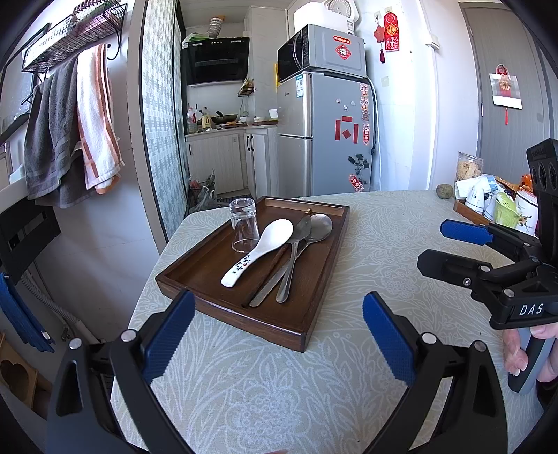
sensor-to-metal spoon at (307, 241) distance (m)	0.303
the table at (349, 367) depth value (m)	0.147
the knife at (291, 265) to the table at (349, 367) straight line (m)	0.132
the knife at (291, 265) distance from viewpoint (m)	0.246
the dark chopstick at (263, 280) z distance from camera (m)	0.233
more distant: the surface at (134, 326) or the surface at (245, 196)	surface at (245, 196)
